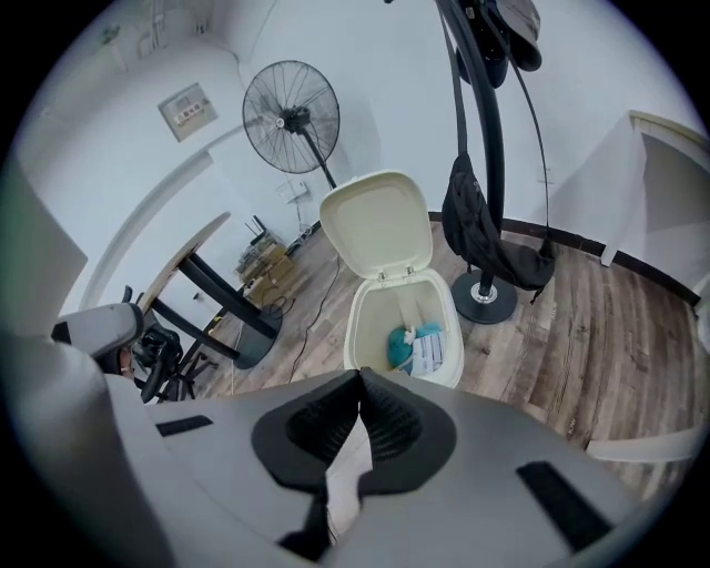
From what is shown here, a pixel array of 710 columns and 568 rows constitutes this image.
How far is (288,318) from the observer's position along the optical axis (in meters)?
1.154

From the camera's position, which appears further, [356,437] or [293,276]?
[293,276]

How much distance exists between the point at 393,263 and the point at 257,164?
1995mm

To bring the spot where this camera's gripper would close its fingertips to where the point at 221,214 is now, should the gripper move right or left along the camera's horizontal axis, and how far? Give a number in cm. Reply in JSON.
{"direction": "left", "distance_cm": 68.8}

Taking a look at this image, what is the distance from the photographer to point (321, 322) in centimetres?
99.6

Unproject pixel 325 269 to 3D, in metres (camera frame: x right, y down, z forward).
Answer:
(-0.270, -0.125, 1.380)

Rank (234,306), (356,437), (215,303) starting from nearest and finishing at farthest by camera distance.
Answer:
(356,437), (234,306), (215,303)

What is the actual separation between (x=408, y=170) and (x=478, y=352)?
3.784 feet

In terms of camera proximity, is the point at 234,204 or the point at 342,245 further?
the point at 234,204

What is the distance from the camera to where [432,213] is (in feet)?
3.746

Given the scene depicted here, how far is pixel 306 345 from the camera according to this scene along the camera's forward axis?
920mm

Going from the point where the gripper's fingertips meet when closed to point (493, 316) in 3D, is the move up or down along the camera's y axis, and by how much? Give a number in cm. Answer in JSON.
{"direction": "down", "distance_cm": 7.8}

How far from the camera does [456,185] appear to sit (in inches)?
11.74

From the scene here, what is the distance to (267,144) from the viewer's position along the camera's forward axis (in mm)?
918

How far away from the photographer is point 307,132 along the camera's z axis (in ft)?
3.020

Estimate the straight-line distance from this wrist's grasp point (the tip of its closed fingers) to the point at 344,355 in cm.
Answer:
22.9

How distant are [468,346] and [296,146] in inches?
61.52

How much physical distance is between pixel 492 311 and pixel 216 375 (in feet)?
6.365

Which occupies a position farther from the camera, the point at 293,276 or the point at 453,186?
the point at 293,276

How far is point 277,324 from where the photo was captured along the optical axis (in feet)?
3.836

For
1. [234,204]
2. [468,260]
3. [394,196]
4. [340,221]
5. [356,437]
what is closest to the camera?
[394,196]

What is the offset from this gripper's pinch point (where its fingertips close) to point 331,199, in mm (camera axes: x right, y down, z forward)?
(-36, -189, 145)

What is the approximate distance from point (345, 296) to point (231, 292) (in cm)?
95.1

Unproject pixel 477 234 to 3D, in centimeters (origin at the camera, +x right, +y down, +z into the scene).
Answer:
(25.8, -10.7, 31.1)

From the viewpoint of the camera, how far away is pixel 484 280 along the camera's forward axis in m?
0.572

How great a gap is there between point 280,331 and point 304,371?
1.383 ft

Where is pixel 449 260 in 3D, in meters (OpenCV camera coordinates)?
(0.518, -0.135, 0.877)
